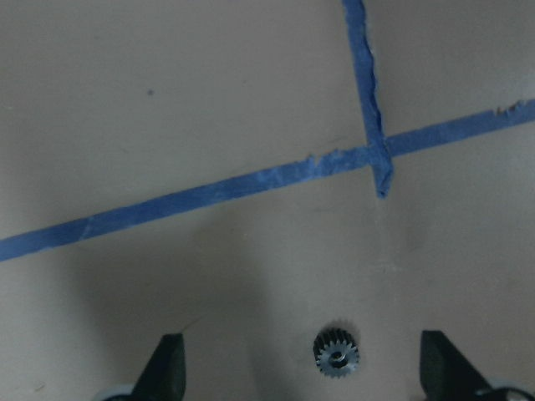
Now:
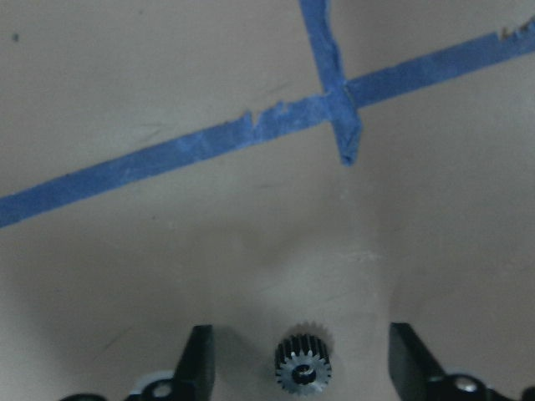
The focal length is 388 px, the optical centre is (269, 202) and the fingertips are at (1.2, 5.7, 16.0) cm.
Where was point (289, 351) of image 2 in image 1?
[328, 340]
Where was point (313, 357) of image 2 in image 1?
[347, 345]
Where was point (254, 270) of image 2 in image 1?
[303, 275]
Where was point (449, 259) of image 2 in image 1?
[452, 273]
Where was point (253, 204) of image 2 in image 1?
[308, 223]
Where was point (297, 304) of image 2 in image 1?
[333, 304]
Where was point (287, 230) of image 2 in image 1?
[332, 245]
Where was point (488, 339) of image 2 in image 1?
[481, 339]
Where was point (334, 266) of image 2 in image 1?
[365, 275]
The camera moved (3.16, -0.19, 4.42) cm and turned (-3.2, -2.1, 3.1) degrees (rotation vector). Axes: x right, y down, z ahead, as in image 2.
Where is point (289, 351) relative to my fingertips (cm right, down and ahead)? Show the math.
Match in image 1: (328, 340)
Lens distortion: small
Corrected for the turn = (328, 340) rotated by (3.2, 2.1, -3.1) degrees = (348, 313)
Parallax in x = 348 - 289 = 59 px
Pixels from centre = 348 - 269 = 79 px
Depth = (focal length · move right - pixels from centre · move ahead) / parallax = (388 · 3.16 - 79 · 4.42) / 59 = (1226.08 - 349.18) / 59 = 876.9 / 59 = 14.9 cm
Right of the camera = (x - centre x) · depth / focal length = (289 - 269) · 14.9 / 388 = 0.8 cm
Down from the camera = (y - centre y) · depth / focal length = (351 - 202) · 14.9 / 388 = 5.7 cm
From the fingertips = (right, down, depth) - fingertips = (0.8, 5.7, 14.9) - (1.2, 5.7, 16.0) = (-0.4, 0.0, -1.1) cm
Is that point where the fingertips would close? yes
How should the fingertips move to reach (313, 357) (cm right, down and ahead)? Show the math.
Match in image 1: (347, 345)
Lens distortion: small
Corrected for the turn = (347, 345) rotated by (3.2, 2.1, -3.1) degrees = (367, 317)
Parallax in x = 367 - 313 = 54 px
Pixels from centre = 367 - 269 = 98 px
Depth = (focal length · move right - pixels from centre · move ahead) / parallax = (388 · 3.16 - 98 · 4.42) / 54 = (1226.08 - 433.16) / 54 = 792.92 / 54 = 14.7 cm
Right of the camera = (x - centre x) · depth / focal length = (313 - 269) · 14.7 / 388 = 1.7 cm
Down from the camera = (y - centre y) · depth / focal length = (357 - 202) · 14.7 / 388 = 5.9 cm
From the fingertips = (right, down, depth) - fingertips = (1.7, 5.9, 14.7) - (1.2, 5.7, 16.0) = (0.5, 0.2, -1.3) cm
Is that point where the fingertips would close? yes
